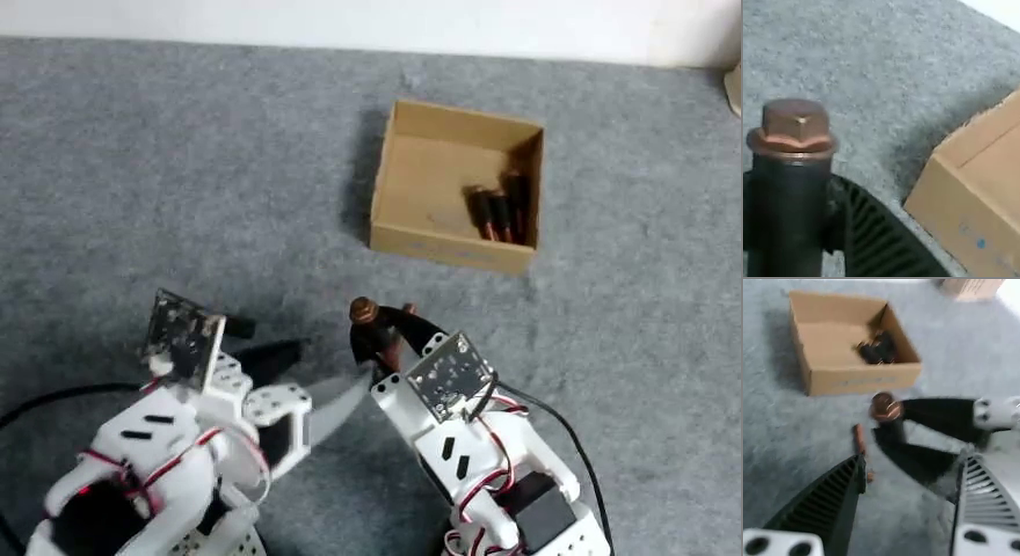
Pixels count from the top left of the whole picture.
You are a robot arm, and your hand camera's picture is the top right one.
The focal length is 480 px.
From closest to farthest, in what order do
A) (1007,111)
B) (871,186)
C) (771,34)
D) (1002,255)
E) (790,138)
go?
(790,138) < (1002,255) < (871,186) < (1007,111) < (771,34)

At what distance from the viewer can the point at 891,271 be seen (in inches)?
3.75

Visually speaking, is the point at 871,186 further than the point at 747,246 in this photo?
Yes

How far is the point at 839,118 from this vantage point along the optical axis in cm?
33.6

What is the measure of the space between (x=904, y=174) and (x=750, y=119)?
0.106 m

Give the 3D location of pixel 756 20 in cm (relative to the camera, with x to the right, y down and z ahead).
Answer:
(-10.3, -9.8, 38.7)

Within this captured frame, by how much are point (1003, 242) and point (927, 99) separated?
0.484 feet

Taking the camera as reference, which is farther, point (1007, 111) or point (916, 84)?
point (916, 84)

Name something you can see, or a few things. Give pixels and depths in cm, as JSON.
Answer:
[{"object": "copper bolt", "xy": [794, 128], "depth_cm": 10.3}, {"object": "black sleeve", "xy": [784, 248], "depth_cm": 11.2}]

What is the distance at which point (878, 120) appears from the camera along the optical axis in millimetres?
345

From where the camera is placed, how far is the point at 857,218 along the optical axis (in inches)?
4.38

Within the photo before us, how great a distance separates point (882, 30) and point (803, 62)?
0.095 meters

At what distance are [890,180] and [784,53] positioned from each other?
0.135m

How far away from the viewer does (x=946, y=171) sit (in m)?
0.262

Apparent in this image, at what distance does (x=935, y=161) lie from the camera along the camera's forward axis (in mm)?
264

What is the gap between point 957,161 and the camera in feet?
1.051

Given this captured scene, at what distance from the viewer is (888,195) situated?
0.989 ft

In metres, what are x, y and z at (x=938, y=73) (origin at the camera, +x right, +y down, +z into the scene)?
(0.047, -0.053, 0.407)
